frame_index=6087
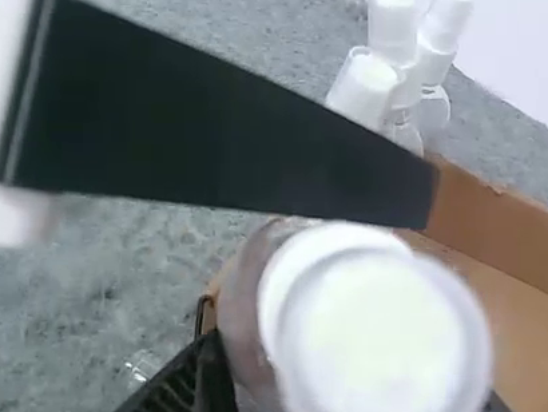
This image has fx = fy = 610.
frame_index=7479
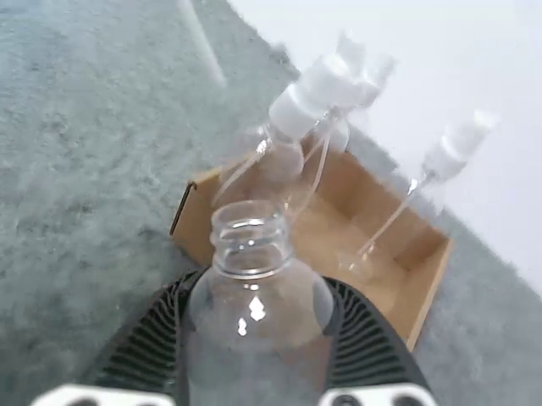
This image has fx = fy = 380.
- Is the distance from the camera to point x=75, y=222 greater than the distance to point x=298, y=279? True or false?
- True.
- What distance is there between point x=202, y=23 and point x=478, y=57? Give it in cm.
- 33 cm.
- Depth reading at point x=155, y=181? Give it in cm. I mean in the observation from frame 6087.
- 8 cm.
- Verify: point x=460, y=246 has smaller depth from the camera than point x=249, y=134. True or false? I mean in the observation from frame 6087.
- False.
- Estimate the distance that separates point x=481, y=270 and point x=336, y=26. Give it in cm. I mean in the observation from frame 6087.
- 28 cm.
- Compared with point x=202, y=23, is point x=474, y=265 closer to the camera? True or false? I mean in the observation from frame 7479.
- True.
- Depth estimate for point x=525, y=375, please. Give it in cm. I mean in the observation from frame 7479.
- 30 cm.
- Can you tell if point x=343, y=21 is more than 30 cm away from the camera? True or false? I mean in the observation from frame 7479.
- True.
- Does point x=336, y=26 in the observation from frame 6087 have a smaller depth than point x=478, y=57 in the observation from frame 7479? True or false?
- False.
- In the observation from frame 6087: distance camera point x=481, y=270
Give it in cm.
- 31 cm.
